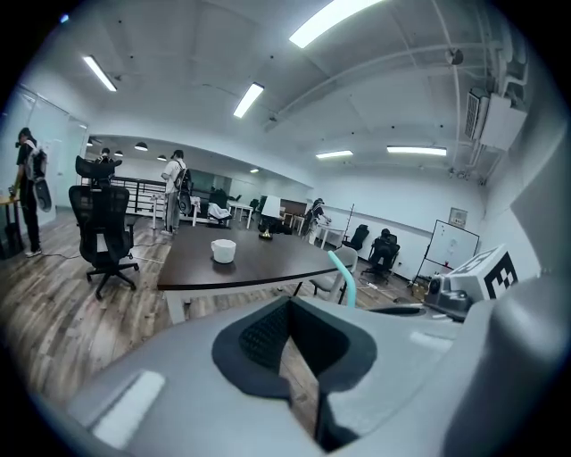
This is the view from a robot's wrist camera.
Q: distance from camera to the surface at x=279, y=184?
A: ~6.34 metres
Q: distance from camera to the surface at x=339, y=151?
A: ~2.97 metres
Q: distance from camera to the surface at x=281, y=141?
A: ~4.20 metres
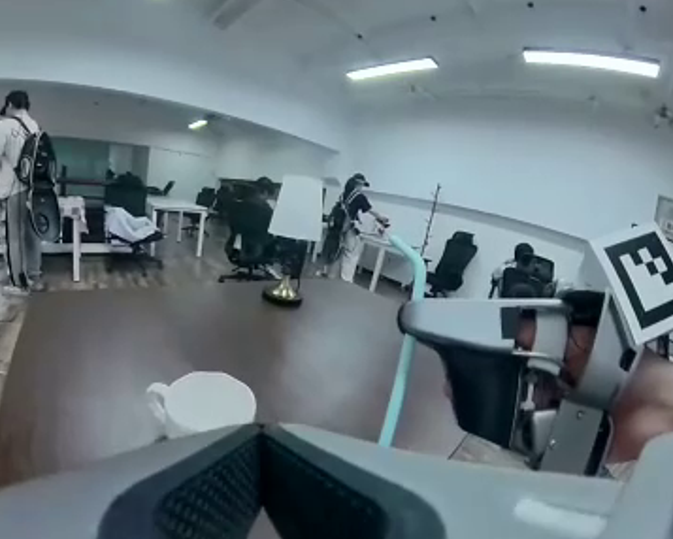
Q: distance from camera to the surface at x=334, y=261?
A: ~3.82 metres
Q: distance from camera to the surface at x=31, y=359?
A: ~0.28 metres
Q: distance from camera to the surface at x=389, y=200?
A: ~4.62 metres
